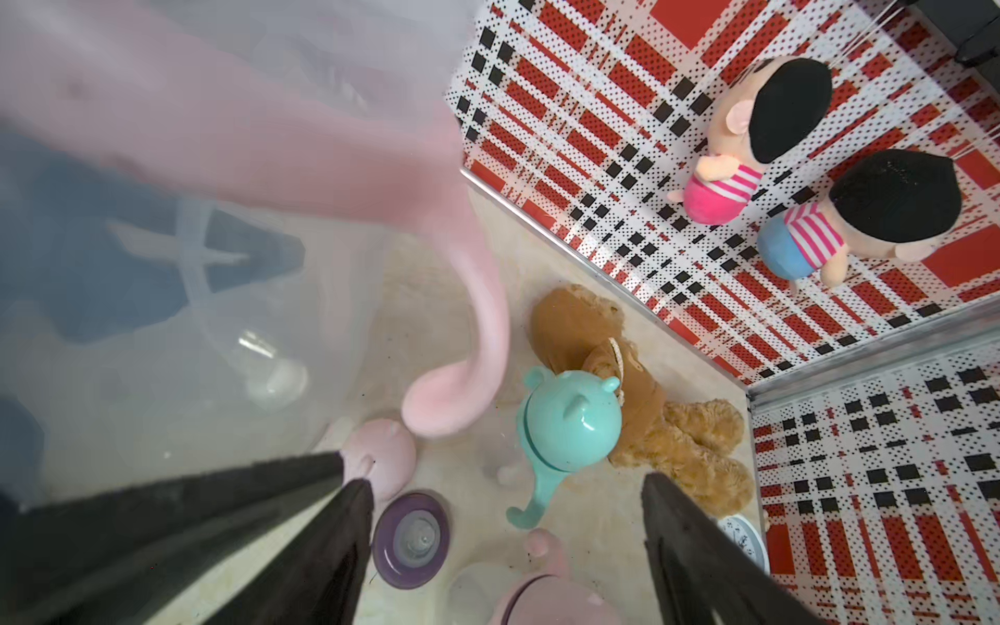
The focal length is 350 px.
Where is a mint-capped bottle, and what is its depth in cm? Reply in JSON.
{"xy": [569, 417], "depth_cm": 25.1}
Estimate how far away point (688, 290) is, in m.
0.65
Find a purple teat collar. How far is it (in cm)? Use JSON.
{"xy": [412, 537], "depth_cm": 30.2}
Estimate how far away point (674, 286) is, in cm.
65.5
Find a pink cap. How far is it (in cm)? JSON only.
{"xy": [378, 454], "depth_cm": 29.7}
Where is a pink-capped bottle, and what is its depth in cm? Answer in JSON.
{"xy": [545, 600], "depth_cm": 22.1}
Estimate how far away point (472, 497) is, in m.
0.36
